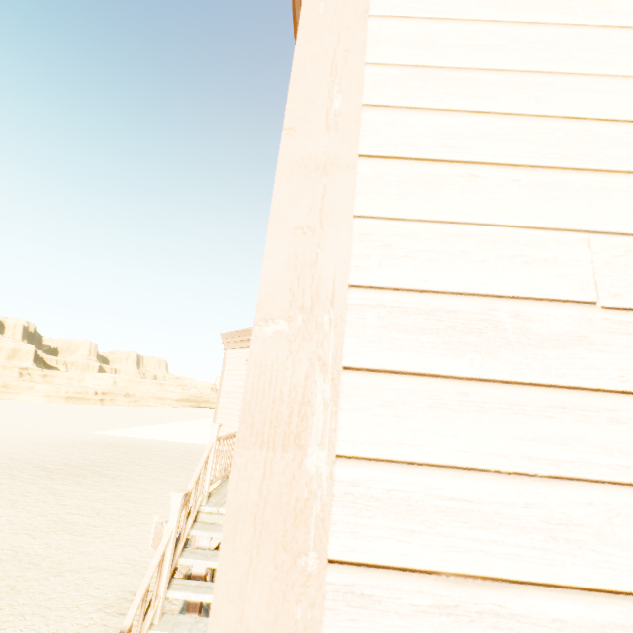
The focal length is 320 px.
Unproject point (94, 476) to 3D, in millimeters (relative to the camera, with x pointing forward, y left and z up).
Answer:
(18578, 13034, -9376)

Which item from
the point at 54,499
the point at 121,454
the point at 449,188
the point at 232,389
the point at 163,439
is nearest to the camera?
the point at 449,188

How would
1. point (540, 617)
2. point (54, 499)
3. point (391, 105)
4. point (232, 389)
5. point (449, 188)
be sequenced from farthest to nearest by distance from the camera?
point (54, 499), point (232, 389), point (391, 105), point (449, 188), point (540, 617)

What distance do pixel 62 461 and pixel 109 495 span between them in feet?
29.6

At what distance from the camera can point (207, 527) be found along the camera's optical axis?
14.4ft

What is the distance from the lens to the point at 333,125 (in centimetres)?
75

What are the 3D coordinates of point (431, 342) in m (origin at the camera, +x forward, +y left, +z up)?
(0.63, -0.23, -0.05)

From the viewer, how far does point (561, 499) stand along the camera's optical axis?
1.81 ft

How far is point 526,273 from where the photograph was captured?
67 centimetres

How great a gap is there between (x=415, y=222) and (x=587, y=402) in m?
0.48

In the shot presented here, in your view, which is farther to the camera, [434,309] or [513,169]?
[513,169]

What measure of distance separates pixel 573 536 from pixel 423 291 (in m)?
0.49

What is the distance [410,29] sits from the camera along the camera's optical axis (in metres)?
0.86

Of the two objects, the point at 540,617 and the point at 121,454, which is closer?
the point at 540,617

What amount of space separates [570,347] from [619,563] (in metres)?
0.36

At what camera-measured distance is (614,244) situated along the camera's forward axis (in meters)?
0.68

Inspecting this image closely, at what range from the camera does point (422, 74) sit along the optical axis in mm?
819

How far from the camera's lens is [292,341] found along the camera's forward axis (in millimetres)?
610

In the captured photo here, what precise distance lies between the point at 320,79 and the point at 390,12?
34 cm

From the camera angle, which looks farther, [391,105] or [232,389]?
[232,389]

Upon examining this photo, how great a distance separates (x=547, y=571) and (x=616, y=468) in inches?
8.6

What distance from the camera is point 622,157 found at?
29.2 inches

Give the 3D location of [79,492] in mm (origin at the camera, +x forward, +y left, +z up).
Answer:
(15641, 11706, -8676)
